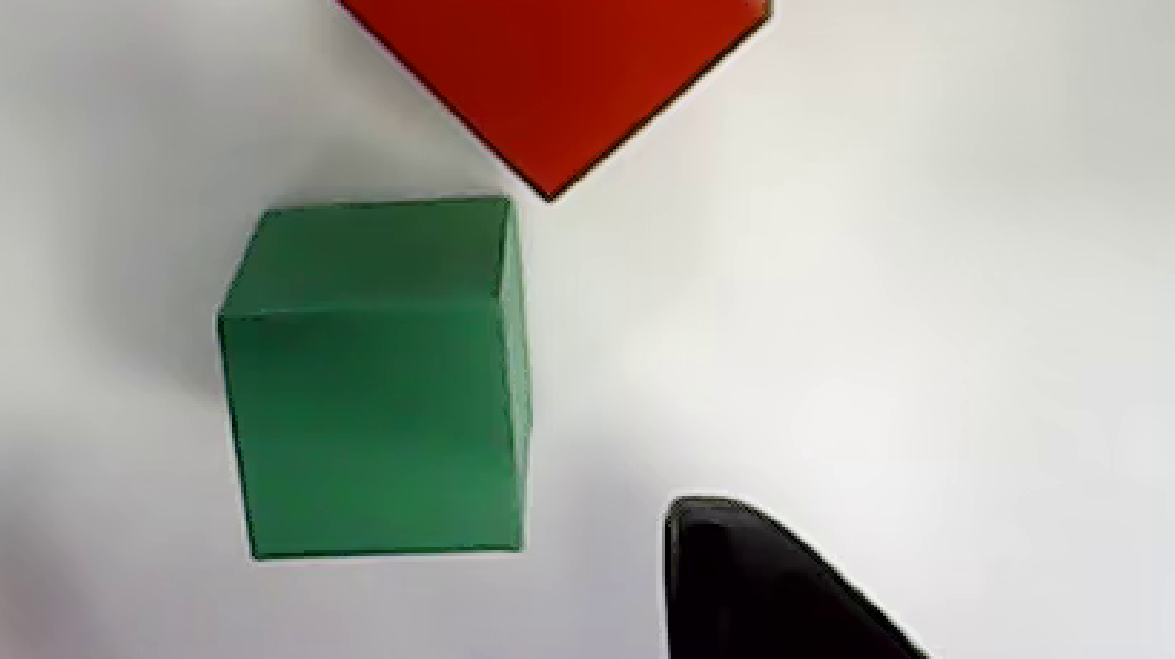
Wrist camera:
<question>How wide does the green cube at (x=371, y=316) measure?</question>
<answer>21 millimetres</answer>
